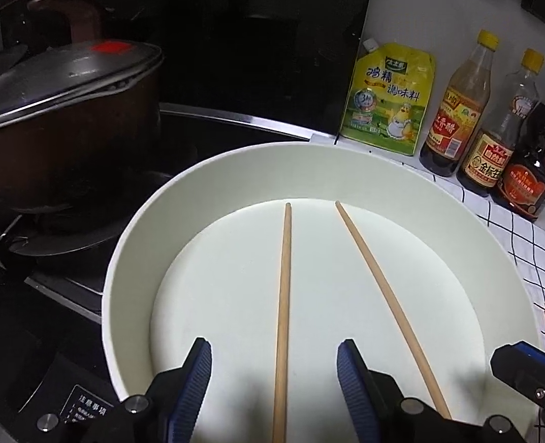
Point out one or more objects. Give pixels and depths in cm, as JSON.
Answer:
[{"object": "white dish", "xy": [133, 251], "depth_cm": 17.8}]

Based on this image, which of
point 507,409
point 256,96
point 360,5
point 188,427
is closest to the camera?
point 188,427

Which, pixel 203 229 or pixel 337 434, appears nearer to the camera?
pixel 337 434

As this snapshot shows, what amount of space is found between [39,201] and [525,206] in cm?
60.7

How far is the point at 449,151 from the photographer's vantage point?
1.347 feet

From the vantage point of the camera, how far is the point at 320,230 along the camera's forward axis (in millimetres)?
273

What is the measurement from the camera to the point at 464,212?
0.239 meters

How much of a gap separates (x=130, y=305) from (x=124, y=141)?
129 mm

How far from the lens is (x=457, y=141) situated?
15.62 inches

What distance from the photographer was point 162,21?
405 mm

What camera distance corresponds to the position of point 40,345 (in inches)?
7.27

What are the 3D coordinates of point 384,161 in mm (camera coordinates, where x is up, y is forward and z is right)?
(58, 272, 102)

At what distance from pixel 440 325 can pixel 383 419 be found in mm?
183

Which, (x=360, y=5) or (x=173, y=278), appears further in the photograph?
(x=360, y=5)

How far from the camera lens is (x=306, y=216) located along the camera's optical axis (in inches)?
11.18

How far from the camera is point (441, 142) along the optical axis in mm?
411

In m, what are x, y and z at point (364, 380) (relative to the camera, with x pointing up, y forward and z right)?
(-0.049, 0.085, 0.029)

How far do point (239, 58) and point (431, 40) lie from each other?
0.972 feet
